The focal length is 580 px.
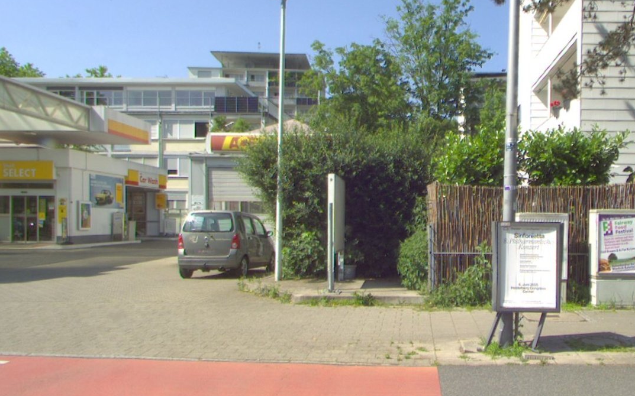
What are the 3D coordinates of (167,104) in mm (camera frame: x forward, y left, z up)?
(50707, 12032, 7333)

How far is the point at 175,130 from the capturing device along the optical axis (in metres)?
47.7

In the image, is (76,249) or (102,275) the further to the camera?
(76,249)

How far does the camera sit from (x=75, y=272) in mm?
15676

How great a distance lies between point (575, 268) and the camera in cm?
857

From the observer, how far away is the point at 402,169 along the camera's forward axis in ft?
37.9

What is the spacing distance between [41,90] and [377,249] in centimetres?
1770

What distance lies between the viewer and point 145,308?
9132mm

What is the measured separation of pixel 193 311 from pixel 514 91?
5.51 m

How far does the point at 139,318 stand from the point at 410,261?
4214mm

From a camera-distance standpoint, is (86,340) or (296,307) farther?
(296,307)

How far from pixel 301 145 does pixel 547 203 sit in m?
5.00

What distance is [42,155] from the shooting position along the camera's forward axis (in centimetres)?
2892

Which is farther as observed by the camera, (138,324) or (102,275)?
(102,275)

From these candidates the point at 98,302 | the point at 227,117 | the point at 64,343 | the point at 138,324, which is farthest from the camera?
the point at 227,117

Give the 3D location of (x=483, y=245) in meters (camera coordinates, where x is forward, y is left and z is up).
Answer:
(8.53, -2.52, -0.69)

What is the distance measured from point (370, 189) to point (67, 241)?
2060 centimetres

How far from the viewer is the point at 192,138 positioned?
47.4 meters

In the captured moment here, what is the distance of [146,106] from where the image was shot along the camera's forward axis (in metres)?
50.8

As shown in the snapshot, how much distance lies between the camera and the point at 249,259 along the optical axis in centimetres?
1499

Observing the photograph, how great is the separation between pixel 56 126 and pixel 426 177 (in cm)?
2133

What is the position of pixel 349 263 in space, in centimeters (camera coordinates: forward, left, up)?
(1182, -66, -129)

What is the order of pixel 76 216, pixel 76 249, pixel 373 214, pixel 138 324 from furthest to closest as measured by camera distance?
pixel 76 216
pixel 76 249
pixel 373 214
pixel 138 324
